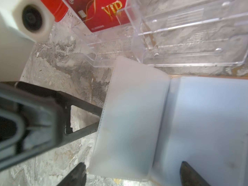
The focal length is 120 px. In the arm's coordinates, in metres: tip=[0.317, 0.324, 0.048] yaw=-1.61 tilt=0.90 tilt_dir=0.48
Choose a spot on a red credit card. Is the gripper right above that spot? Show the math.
Red credit card: pixel (103, 14)
Spot straight below the gripper: (147, 164)
Gap right in the picture ≈ -0.040 m
Gap up in the picture ≈ 0.167 m
Picture right, in the arm's axes = (cos(yaw), sin(yaw)) = (cos(-1.61), sin(-1.61)) = (-0.039, -0.999)
Picture up, in the arm's axes = (-sin(yaw), cos(yaw)) = (0.999, -0.039)
Move = gap right × picture right + gap up × picture up = -0.040 × (-0.039, -0.999) + 0.167 × (0.999, -0.039) = (0.168, 0.033) m
Target = tip + move = (0.317, 0.324) + (0.168, 0.033) = (0.485, 0.357) m
Distance to move = √(0.168² + 0.033²) = 0.171 m
Lined up (within 0.02 m)? 0.171 ≥ 0.02, so no
